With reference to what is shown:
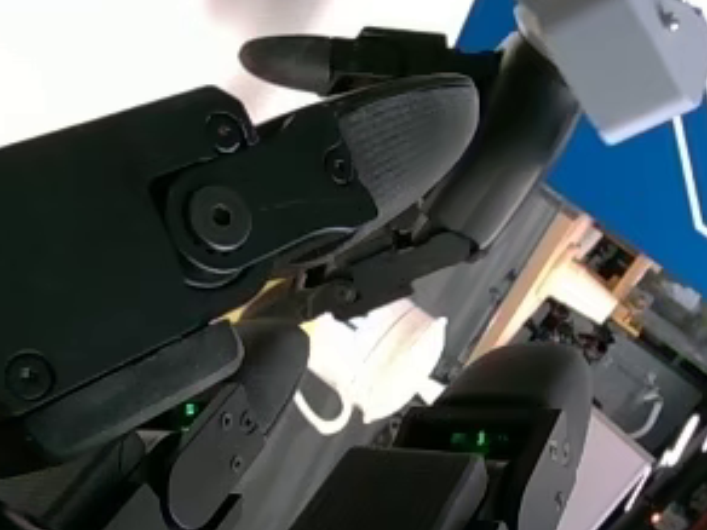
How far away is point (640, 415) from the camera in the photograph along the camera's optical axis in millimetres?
4577

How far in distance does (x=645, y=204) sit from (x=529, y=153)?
2.810 feet

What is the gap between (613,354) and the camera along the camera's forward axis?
4.633 metres

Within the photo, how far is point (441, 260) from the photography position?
1.358 feet

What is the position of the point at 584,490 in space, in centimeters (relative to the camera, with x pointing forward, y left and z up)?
(158.0, -39.5, -38.3)

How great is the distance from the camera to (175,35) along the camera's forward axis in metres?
0.385

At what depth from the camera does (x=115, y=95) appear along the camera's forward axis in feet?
1.227

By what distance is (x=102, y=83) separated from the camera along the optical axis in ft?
1.191

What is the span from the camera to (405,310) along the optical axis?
64.8cm

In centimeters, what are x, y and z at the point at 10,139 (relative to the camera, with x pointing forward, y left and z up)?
(33.8, 11.5, 4.1)

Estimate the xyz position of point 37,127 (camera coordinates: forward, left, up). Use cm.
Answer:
(34.6, 10.8, 4.7)

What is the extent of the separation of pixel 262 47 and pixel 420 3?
19.5 centimetres

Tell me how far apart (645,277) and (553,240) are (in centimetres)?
30.6

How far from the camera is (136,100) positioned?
389mm

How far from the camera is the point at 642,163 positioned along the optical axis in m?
1.178
